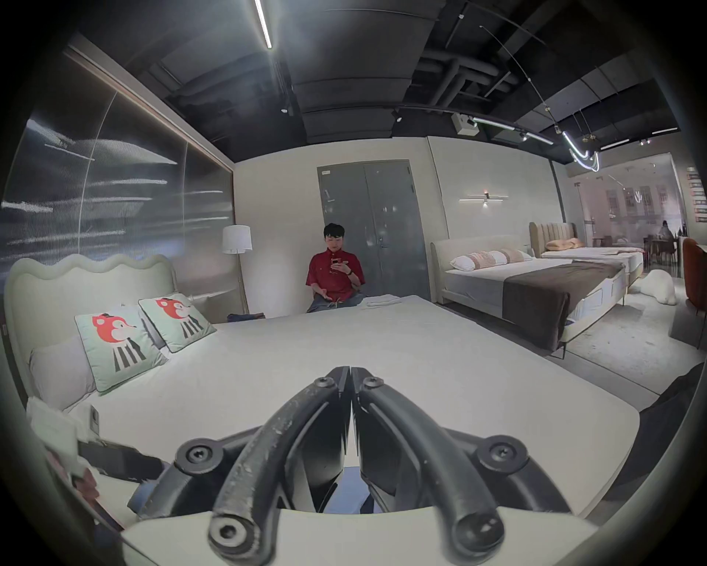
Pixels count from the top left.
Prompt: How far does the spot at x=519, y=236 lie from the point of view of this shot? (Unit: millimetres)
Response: 2948

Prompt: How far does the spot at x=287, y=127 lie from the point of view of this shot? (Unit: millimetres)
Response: 2753

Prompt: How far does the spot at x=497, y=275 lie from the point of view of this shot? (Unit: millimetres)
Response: 1721

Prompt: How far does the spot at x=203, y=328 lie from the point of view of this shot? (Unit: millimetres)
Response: 1096

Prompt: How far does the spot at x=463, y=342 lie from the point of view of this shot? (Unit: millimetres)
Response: 624

